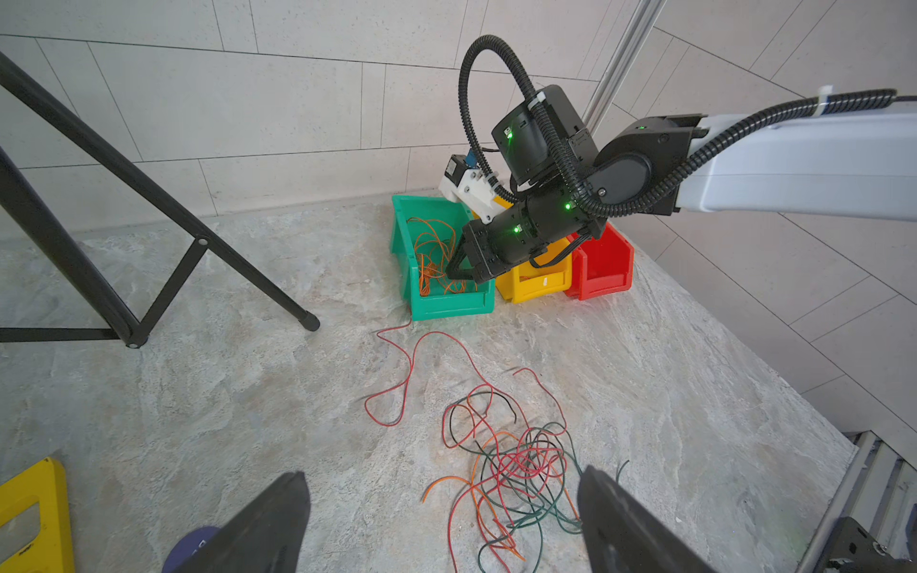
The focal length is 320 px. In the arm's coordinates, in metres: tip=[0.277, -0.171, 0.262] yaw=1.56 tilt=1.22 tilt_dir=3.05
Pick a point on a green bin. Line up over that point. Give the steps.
Green bin: at (445, 307)
Spot straight below the gripper: (381, 567)
Offset right in the picture ≈ 0.048 m
Offset up in the picture ≈ 0.255 m
Picture right, in the arm's axes = (cos(yaw), sin(yaw)) = (cos(1.56), sin(1.56)) = (0.011, 1.000)
Picture up, in the arm's axes = (-sin(yaw), cos(yaw)) = (-1.000, 0.011)
Move = offset right · picture right + offset up · picture up = 0.048 · (0.011, 1.000) + 0.255 · (-1.000, 0.011) = (-0.254, 0.051) m
Target = tip + move = (0.277, -0.171) + (-0.254, 0.051) = (0.023, -0.120) m
Distance to move = √((-0.254)² + 0.051²) = 0.259 m
Lined up before moving (within 0.02 m)? 0.259 ≥ 0.02, so no
